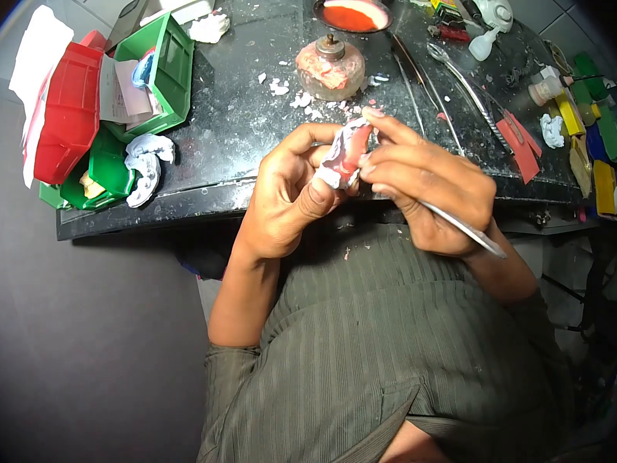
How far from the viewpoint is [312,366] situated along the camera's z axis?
20.2 centimetres

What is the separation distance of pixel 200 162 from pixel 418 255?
0.937 ft

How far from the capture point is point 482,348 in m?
0.157

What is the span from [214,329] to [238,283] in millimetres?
123

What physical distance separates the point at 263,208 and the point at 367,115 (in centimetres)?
11.0

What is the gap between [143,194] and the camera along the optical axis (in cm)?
24.9

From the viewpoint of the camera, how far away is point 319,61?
0.639 feet

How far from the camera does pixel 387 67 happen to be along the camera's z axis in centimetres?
24.4

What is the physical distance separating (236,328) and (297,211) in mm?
219

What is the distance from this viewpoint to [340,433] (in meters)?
0.143

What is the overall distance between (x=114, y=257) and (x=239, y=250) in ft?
1.873

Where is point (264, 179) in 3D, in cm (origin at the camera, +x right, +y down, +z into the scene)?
(-3.5, -4.2, 18.7)

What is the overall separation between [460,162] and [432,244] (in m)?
0.069

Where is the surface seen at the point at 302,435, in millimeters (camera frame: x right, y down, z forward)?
(-4, 178, 151)

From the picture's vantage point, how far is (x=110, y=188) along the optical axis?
8.73 inches

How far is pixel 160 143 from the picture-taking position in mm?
243

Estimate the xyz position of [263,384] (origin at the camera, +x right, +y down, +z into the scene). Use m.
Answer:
(-0.045, 0.153, 0.199)

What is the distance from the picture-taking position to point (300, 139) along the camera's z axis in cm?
18.9
